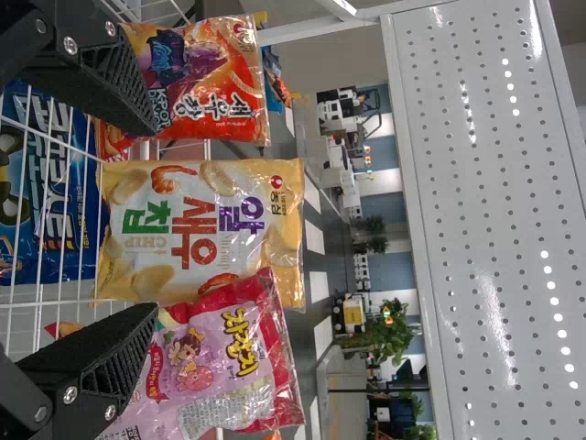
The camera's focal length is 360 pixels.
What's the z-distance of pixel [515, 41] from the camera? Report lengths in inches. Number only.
16.5
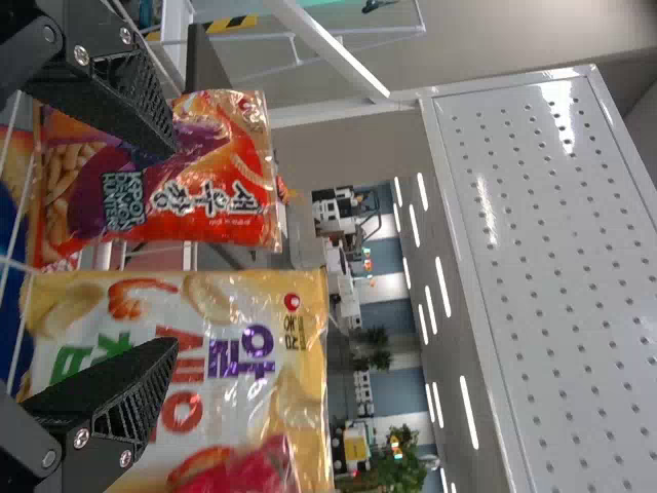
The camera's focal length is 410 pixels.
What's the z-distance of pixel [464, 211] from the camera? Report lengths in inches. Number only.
14.9
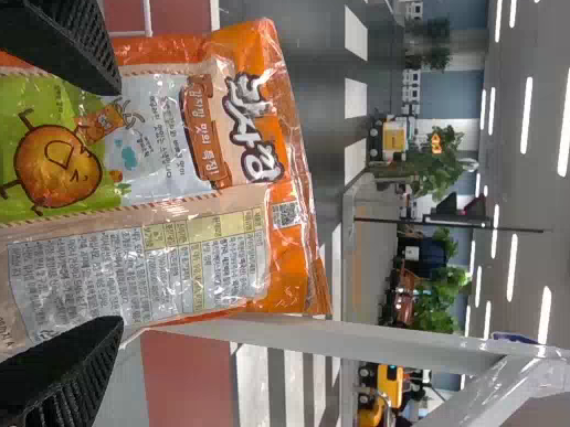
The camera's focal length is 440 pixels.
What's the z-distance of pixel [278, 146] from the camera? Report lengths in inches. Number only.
8.8
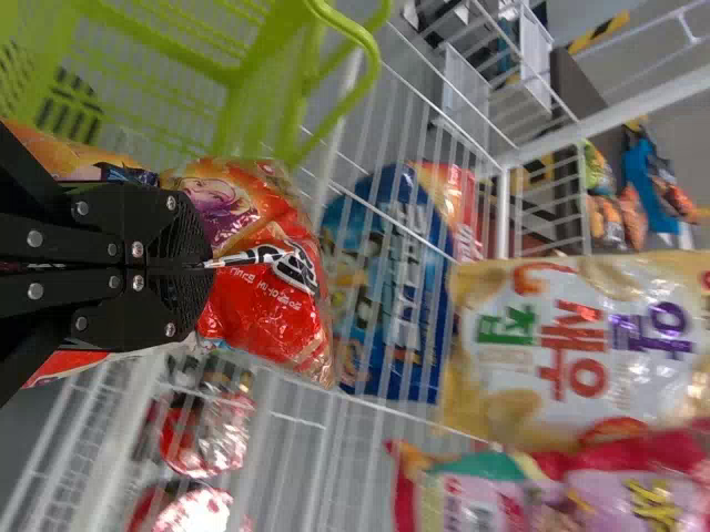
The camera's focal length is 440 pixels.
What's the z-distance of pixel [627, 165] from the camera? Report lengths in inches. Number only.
58.8
